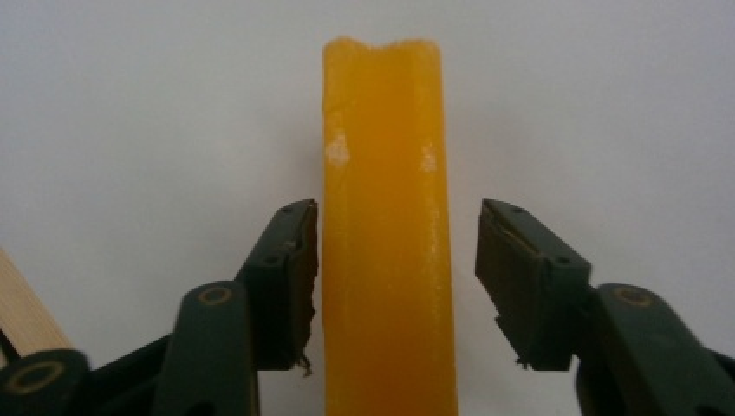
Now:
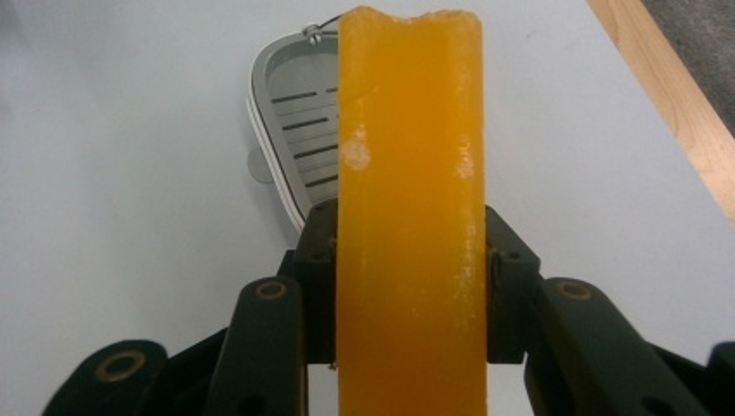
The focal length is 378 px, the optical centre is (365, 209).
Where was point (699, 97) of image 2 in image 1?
out of view
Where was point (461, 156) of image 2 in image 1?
moved
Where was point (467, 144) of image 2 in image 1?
moved
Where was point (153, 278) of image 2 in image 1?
out of view
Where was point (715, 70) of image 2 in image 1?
out of view
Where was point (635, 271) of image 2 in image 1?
out of view
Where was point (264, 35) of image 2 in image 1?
out of view
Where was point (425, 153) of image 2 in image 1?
moved
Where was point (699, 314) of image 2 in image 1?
out of view
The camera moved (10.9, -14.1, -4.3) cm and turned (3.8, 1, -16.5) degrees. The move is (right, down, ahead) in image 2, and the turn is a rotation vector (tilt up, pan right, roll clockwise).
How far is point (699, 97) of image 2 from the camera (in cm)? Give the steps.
In image 1: out of view, so can't triangulate
Estimated depth ≈ 27.6 cm
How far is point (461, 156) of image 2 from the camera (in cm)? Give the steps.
In image 1: it moved, so can't triangulate
Estimated depth ≈ 7.5 cm
